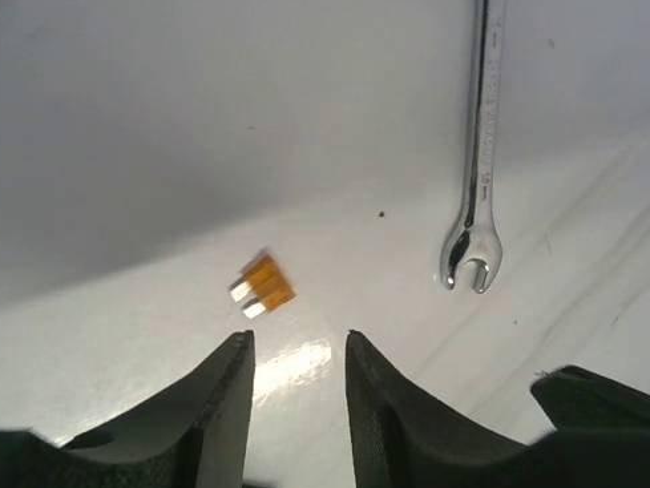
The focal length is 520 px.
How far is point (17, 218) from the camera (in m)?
0.152
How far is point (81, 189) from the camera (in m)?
0.157
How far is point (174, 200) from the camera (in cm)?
17.0
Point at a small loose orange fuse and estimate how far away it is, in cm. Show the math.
Position in the image: (262, 287)
Edge pixels: (237, 301), (282, 271)
Size in the image = √((282 − 237)² + (301 − 271)²) = 54 px
True size ≈ 2.0 cm
Distance from the camera = focal length × true size / size in the image = 520 × 2.0 / 54 = 19.3 cm
